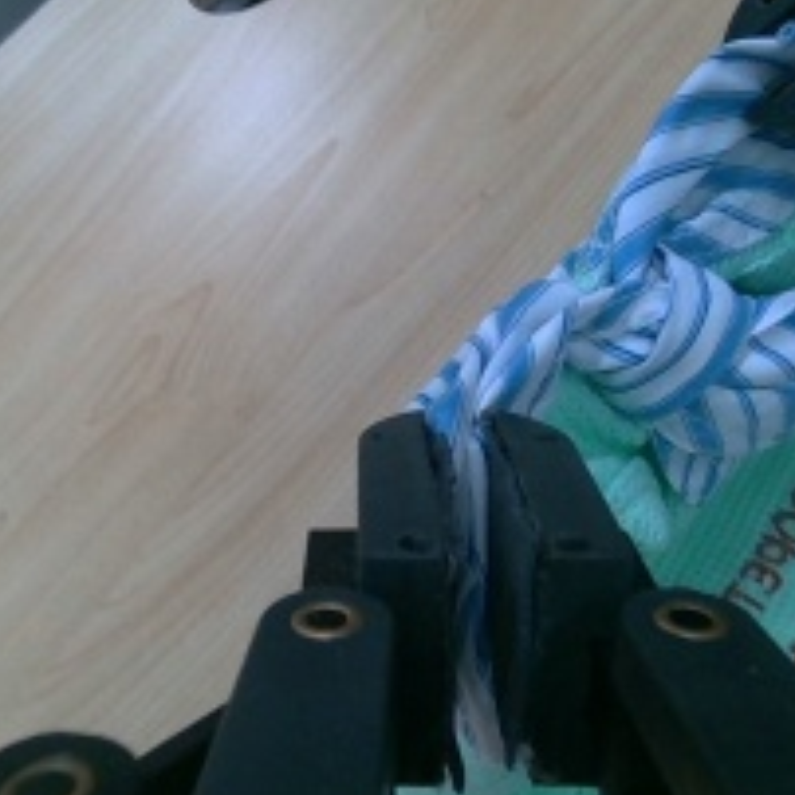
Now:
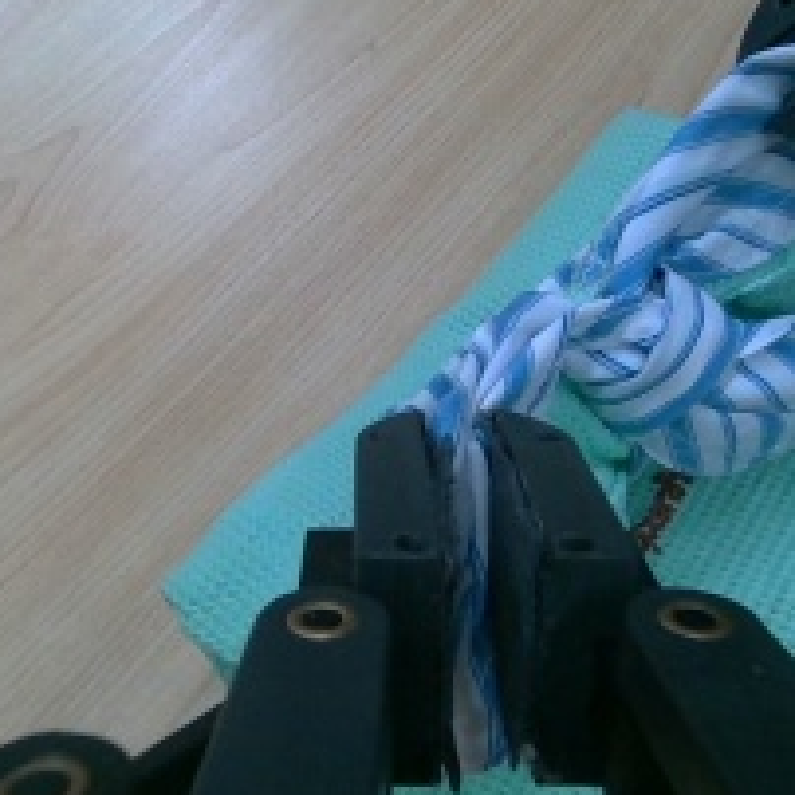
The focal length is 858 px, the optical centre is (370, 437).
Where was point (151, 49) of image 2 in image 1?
[272, 200]
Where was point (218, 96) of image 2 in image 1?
[341, 249]
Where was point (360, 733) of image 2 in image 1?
on the gripper
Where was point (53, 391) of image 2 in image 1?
[215, 551]
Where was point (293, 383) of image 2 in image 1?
hidden
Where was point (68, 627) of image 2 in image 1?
hidden
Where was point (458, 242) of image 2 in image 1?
hidden
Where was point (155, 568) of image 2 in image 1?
hidden
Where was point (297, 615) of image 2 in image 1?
on the gripper
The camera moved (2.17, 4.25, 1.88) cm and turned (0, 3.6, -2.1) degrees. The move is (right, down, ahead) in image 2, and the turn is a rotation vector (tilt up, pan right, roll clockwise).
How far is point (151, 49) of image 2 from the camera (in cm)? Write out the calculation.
In image 1: (272, 200)
Lens distortion: small
Corrected for the turn = (272, 200) rotated by (0, -3.6, 2.1) degrees = (226, 193)
Disparity in y = 193 - 49 = 144 px
Pixels from centre = 193 - 437 = -244 px
Depth = (focal length * move down - pixels from centre * move ahead) / disparity = (858 * 4.25 - (-244) * 1.88) / 144 = (3646.5 - (-458.72)) / 144 = 4105.22 / 144 = 28.5 cm
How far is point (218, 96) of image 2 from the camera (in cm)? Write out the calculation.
In image 1: (341, 249)
Lens distortion: small
Corrected for the turn = (341, 249) rotated by (0, -3.6, 2.1) degrees = (294, 246)
Disparity in y = 246 - 96 = 150 px
Pixels from centre = 246 - 437 = -191 px
Depth = (focal length * move down - pixels from centre * move ahead) / disparity = (858 * 4.25 - (-191) * 1.88) / 150 = (3646.5 - (-359.08)) / 150 = 4005.58 / 150 = 26.7 cm
